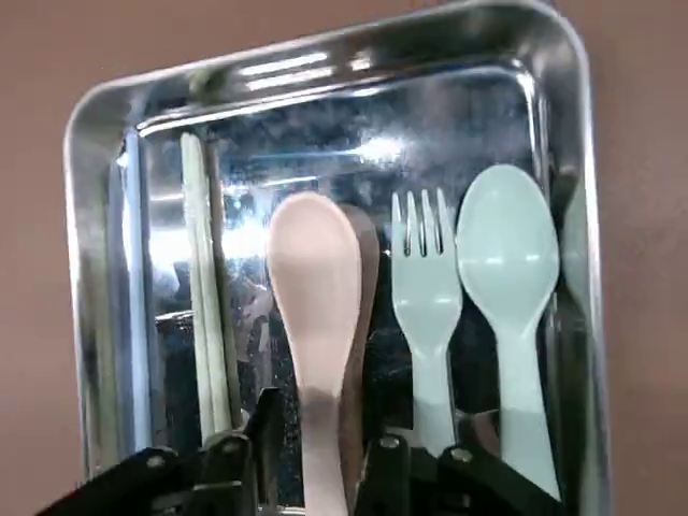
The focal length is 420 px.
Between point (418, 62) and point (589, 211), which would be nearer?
point (589, 211)

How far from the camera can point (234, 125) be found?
0.588 ft

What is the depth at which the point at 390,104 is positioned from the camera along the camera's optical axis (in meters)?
0.159

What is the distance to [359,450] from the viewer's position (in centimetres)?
14.7

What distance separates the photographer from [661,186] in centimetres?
13.6

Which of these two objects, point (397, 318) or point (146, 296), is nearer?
point (397, 318)

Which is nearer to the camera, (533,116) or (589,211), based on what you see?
(589,211)

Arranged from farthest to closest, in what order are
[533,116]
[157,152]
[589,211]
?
[157,152]
[533,116]
[589,211]

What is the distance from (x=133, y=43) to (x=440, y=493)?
22.4 cm

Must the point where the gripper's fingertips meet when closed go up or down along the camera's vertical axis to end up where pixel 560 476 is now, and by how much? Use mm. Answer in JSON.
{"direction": "down", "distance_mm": 21}

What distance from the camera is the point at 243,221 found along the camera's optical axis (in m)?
0.179

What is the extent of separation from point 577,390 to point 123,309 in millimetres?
192

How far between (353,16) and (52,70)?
0.528ft

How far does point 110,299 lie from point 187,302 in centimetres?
3.8

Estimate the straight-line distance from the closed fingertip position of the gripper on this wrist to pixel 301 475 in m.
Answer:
0.038

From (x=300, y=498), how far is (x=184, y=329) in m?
0.089

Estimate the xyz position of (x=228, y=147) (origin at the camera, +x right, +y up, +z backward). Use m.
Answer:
(-0.051, 0.049, -0.181)

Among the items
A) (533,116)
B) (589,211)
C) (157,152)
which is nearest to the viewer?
(589,211)

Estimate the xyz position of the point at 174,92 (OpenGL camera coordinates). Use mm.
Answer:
(-72, 71, -175)

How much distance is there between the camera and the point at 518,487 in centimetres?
8.9

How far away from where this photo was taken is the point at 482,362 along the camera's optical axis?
0.151 metres

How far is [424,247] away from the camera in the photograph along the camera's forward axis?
6.04 inches

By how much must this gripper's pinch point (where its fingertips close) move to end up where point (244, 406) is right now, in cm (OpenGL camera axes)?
(-3.6, -1.0, -2.6)

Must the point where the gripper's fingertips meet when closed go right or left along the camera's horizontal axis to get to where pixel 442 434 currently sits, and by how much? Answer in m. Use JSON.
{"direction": "right", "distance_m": 0.043}

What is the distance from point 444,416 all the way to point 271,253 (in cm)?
8.5

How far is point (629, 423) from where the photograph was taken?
0.141m

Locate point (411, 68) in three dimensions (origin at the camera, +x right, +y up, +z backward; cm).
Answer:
(2.5, 7.2, -15.5)
